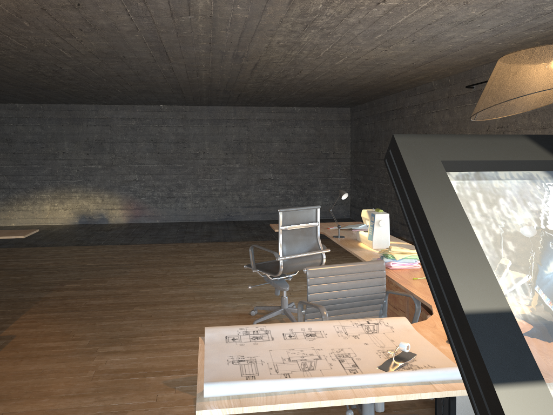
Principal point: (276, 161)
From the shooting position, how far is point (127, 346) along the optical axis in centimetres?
360

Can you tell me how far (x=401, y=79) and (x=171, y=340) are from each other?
4.86 meters

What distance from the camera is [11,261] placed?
6459mm

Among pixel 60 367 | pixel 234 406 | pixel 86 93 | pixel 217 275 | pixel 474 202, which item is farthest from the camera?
pixel 474 202

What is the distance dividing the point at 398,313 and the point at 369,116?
6.98 metres

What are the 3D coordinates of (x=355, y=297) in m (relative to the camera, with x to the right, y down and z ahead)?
(0.43, 0.74, 2.59)

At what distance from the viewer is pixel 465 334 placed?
186 mm

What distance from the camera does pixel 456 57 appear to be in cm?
529

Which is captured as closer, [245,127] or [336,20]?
[336,20]

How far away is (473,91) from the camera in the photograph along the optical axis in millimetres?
5987

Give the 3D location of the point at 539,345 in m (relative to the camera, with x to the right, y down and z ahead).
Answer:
(8.81, 6.16, 15.99)

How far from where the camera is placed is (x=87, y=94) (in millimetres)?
8525

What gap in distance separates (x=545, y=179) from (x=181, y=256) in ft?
22.7

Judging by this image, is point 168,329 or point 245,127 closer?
point 168,329

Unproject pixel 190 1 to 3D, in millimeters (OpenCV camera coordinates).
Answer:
(-602, -1113, 3332)

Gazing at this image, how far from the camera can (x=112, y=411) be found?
269 cm

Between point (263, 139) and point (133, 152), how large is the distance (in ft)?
9.51

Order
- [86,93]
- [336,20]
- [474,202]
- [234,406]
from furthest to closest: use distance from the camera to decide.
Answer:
1. [474,202]
2. [86,93]
3. [336,20]
4. [234,406]

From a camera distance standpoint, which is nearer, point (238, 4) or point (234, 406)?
point (234, 406)

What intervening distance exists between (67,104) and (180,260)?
5.60 metres

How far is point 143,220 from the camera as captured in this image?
415 inches

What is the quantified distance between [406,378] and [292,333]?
21.0 inches

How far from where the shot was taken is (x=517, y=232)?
57.0ft
